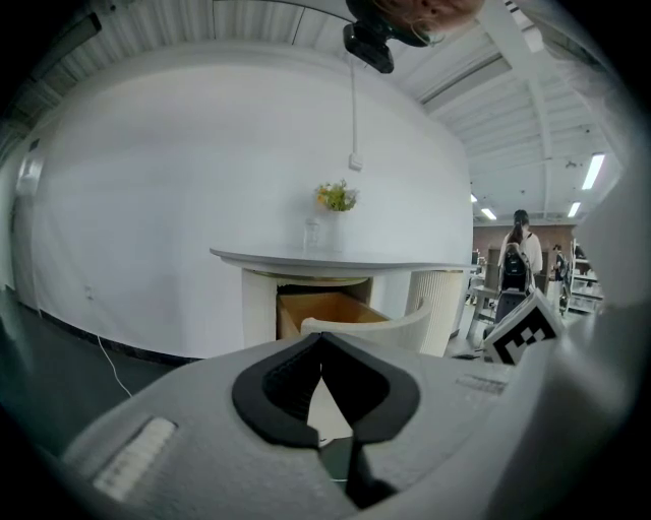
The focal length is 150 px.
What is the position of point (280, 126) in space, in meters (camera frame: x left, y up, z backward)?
(0.261, 0.799, -0.742)

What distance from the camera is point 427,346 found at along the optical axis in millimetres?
684

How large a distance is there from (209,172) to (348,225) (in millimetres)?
854

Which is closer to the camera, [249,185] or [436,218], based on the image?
[249,185]

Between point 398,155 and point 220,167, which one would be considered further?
point 398,155

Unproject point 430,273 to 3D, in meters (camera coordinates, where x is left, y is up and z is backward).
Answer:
(-0.516, -0.075, -0.651)

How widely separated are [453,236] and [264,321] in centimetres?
191.9

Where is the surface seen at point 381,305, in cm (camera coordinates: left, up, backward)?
(-42.3, -34.2, -104.9)

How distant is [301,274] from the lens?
21.9 centimetres

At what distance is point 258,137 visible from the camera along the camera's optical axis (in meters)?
0.710

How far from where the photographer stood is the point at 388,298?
106.6 centimetres

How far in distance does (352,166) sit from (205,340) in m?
1.374

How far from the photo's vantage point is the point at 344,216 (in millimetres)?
915

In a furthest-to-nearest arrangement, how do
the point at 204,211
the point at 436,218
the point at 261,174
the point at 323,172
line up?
the point at 436,218
the point at 323,172
the point at 261,174
the point at 204,211

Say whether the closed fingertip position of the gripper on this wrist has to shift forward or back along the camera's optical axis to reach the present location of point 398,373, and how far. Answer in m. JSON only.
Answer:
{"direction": "back", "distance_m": 0.052}

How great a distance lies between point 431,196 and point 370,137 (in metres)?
0.785

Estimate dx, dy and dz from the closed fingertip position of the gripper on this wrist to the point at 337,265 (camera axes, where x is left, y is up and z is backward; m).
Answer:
(-0.011, 0.043, -0.098)

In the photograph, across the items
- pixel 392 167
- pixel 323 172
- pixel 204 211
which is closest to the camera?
pixel 204 211

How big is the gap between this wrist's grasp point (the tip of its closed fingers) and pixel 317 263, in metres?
0.104

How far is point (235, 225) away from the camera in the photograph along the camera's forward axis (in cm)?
71.7

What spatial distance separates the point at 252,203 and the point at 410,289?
985 mm

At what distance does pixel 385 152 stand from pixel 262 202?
981 millimetres

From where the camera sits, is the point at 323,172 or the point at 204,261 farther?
the point at 323,172

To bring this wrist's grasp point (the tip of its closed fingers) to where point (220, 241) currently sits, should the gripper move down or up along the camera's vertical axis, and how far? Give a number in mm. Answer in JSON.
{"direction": "up", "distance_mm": 140}

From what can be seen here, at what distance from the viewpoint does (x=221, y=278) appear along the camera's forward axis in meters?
0.705

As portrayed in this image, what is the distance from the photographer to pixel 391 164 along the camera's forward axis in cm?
102.8

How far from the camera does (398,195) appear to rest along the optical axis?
1063 millimetres
